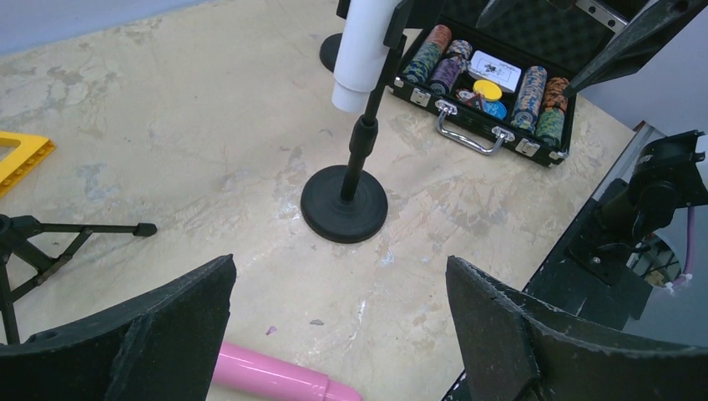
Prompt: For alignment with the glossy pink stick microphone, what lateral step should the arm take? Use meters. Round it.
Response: left: 0.09 meters

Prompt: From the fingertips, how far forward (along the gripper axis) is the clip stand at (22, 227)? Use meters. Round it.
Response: approx. 0.10 meters

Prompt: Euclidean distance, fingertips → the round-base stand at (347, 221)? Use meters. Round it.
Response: approx. 0.29 meters

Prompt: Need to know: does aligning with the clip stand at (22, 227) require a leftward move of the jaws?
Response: yep

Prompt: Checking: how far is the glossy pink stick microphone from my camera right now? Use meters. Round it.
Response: approx. 0.31 meters

